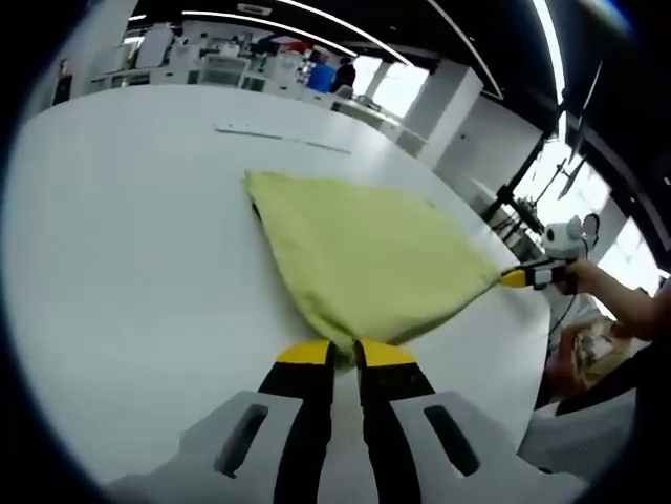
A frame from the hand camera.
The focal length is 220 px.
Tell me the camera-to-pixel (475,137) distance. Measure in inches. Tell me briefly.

I'd estimate 155.0 inches.

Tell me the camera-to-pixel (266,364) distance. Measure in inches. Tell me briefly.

I'd estimate 4.3 inches.

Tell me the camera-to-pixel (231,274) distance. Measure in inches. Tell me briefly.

I'd estimate 5.5 inches.

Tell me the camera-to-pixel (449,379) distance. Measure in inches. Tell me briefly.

I'd estimate 5.8 inches.

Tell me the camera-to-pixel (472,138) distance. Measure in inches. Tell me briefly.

I'd estimate 157.4 inches.

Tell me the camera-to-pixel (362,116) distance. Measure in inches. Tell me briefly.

I'd estimate 111.9 inches.

